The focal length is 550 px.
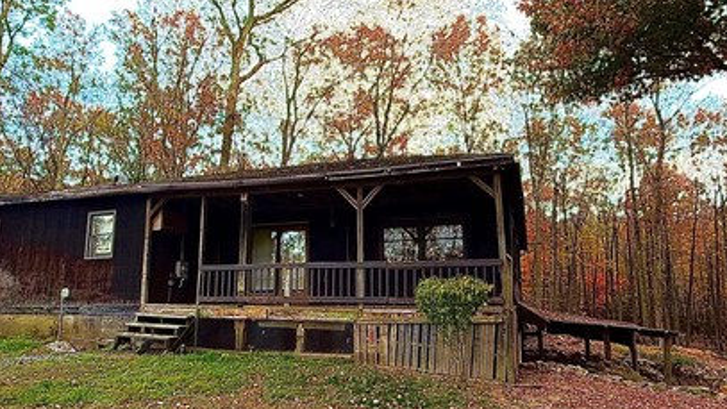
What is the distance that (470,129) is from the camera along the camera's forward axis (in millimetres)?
25643

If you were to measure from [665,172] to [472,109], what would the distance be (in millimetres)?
9141

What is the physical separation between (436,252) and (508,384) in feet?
16.2

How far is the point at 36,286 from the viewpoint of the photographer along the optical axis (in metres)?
15.2

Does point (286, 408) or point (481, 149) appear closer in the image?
point (286, 408)

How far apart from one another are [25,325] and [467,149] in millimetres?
18411

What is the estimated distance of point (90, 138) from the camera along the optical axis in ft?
88.8

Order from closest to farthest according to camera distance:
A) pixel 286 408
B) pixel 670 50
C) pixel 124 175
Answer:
pixel 286 408 < pixel 670 50 < pixel 124 175

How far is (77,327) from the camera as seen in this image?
559 inches

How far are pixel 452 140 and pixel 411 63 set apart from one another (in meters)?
4.22

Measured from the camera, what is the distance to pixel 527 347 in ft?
58.0

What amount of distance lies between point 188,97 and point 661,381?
22.0 metres

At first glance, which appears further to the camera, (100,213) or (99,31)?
(99,31)

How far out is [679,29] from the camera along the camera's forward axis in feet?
30.2

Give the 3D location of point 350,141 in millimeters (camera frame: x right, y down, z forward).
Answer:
(-599, -3209, 27812)

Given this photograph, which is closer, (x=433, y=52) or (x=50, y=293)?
(x=50, y=293)

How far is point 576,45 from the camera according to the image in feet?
32.4

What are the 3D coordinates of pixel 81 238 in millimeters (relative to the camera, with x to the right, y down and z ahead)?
(-7479, 874, 15001)

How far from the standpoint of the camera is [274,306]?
11872 millimetres

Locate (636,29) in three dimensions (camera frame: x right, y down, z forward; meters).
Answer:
(4.68, -3.00, 9.06)

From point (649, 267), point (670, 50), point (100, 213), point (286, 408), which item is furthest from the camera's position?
point (649, 267)

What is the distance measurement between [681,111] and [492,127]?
322 inches

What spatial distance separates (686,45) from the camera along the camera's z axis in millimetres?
9602
